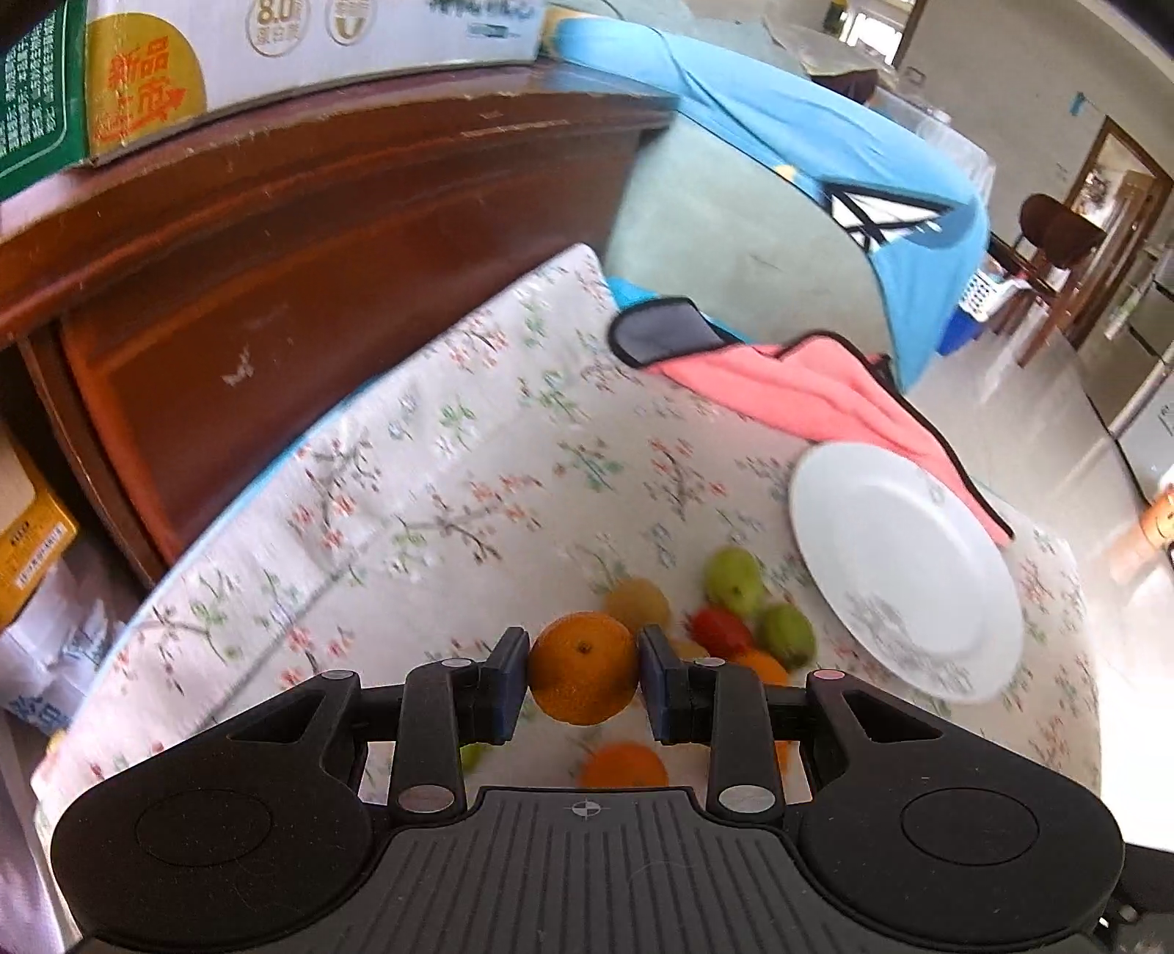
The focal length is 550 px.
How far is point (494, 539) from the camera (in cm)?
25.9
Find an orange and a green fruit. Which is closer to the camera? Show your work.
Orange: pixel (585, 667), depth: about 13.9 cm
Green fruit: pixel (735, 588), depth: about 24.9 cm
Comparison: 13.9 < 24.9
Closer to the camera: orange
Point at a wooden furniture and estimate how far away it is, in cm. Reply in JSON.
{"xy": [197, 296], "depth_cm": 14.4}
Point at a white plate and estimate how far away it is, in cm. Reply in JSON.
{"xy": [915, 577], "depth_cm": 31.3}
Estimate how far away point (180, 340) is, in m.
0.148
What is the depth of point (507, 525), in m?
0.266
